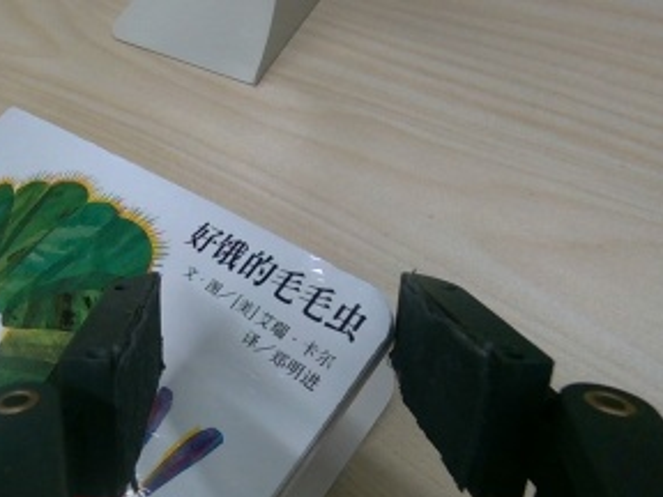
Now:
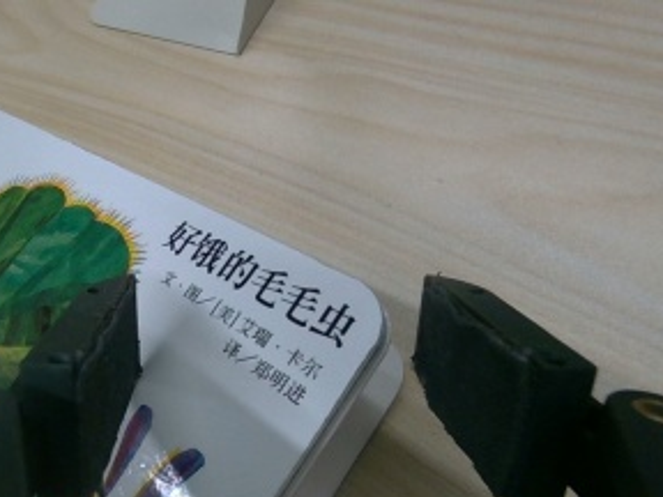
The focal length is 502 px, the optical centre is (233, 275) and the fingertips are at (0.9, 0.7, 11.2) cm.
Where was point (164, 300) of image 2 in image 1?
[186, 292]
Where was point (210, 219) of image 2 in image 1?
[232, 222]
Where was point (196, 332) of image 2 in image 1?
[216, 323]
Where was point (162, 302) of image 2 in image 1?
[184, 295]
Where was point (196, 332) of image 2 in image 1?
[216, 323]
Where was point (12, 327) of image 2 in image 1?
[31, 311]
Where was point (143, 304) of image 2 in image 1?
[166, 298]
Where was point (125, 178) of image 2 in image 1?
[148, 179]
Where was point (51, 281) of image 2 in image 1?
[73, 270]
